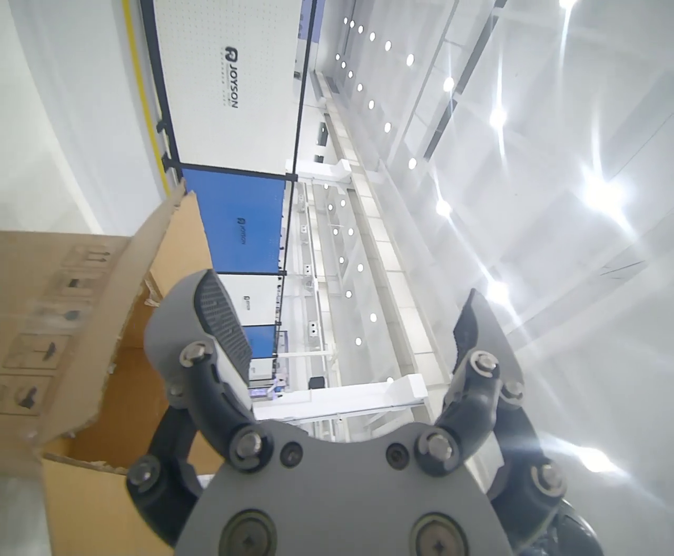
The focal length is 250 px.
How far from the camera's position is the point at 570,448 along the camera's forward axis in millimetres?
3316

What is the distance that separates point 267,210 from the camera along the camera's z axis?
8.893ft

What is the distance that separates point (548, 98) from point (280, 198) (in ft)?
13.451

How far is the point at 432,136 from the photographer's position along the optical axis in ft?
17.260

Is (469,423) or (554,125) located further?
(554,125)

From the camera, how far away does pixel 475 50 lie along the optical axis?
421.9 centimetres

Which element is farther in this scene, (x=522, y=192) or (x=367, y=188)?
(x=367, y=188)

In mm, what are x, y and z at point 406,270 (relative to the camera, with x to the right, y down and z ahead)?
(1481, -163, 5938)

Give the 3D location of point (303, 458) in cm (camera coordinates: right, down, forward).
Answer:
(-1.0, 4.2, 5.8)

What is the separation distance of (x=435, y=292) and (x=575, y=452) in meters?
3.267

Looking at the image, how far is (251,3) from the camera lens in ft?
4.921

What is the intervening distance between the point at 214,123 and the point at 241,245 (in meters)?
1.328

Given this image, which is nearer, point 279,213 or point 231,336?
point 231,336

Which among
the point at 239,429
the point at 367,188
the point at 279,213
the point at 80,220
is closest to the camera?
the point at 239,429

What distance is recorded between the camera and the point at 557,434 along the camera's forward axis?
349.5cm

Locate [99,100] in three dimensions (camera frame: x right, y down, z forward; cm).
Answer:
(-134.0, -96.6, 125.3)

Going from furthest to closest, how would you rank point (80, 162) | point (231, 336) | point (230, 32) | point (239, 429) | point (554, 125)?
point (554, 125) → point (230, 32) → point (80, 162) → point (231, 336) → point (239, 429)

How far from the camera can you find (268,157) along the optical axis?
7.611 feet

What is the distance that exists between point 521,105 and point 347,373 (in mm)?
6458

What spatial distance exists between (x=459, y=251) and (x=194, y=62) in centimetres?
464.0

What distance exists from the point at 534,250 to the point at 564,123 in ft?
5.992

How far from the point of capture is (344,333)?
7038 millimetres

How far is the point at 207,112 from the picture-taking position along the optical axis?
77.39 inches
